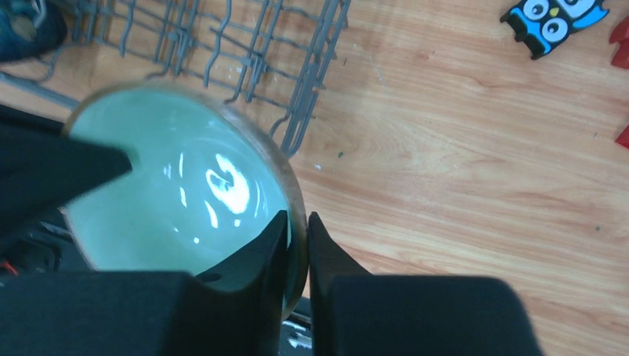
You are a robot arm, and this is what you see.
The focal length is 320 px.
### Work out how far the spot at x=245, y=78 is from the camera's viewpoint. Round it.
I'd estimate 0.32 m.

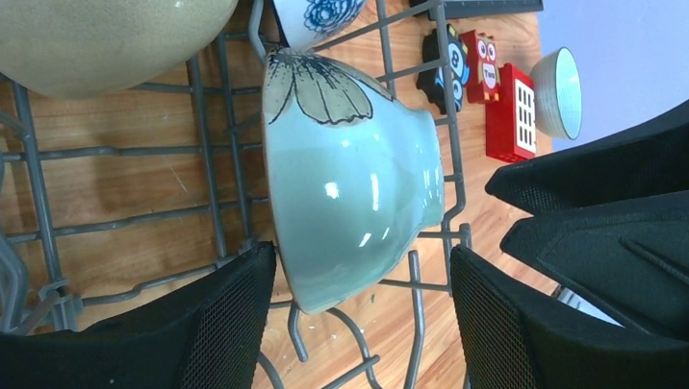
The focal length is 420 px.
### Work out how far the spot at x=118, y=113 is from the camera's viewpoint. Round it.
I'd estimate 0.18 m.

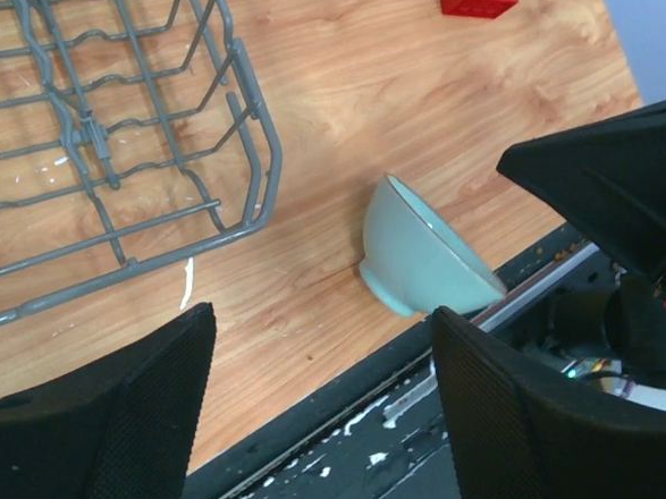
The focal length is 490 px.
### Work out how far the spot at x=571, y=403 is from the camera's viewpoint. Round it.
I'd estimate 0.08 m.

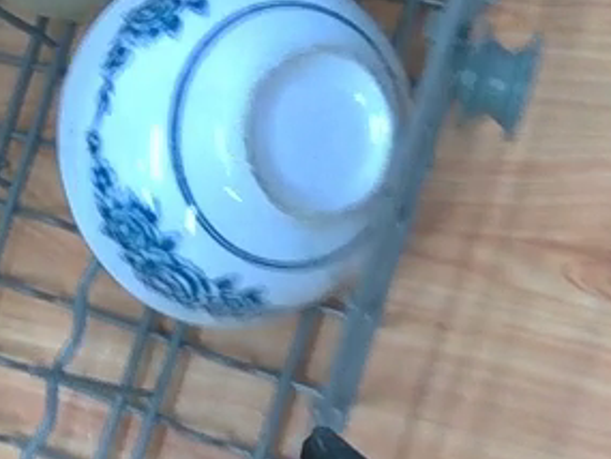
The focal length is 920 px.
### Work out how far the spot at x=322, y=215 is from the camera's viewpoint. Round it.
I'd estimate 0.26 m.

